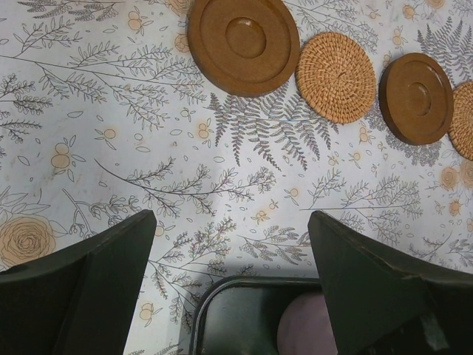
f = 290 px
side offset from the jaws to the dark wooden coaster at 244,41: 10 mm to the right
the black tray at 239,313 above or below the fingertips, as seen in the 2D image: below
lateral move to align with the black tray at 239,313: 5 mm to the right
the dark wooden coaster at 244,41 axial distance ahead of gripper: 193 mm
